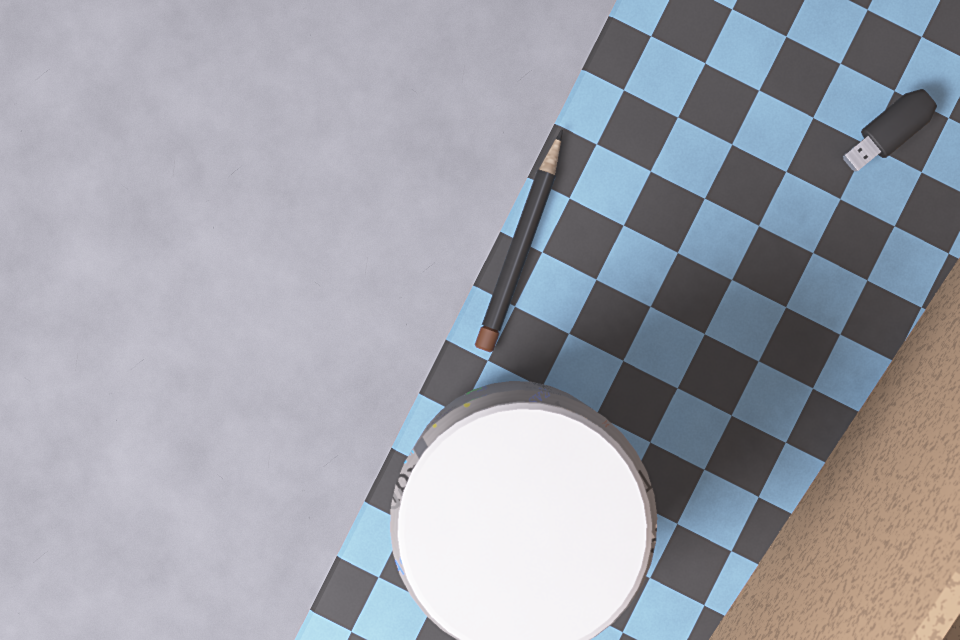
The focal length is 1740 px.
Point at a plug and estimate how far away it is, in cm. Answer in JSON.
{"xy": [892, 128], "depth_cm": 67.8}
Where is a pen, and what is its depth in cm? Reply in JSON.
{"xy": [518, 250], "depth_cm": 68.2}
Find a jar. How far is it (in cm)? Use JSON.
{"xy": [522, 517], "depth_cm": 55.6}
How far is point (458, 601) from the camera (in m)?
0.556
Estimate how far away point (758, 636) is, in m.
0.620
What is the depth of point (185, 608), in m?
1.407
